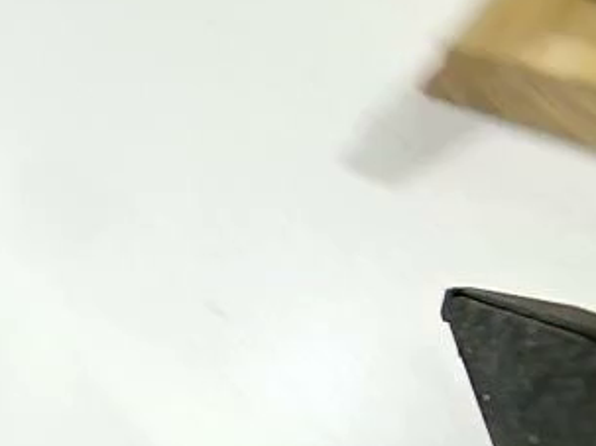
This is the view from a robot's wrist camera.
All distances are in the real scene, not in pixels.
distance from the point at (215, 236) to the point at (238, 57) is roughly 3 inches
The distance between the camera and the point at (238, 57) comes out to 8 inches.
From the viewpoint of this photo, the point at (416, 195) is 7 inches away.
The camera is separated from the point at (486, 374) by 4 inches.
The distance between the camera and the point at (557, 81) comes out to 7 inches.
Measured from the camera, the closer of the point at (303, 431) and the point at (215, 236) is the point at (303, 431).
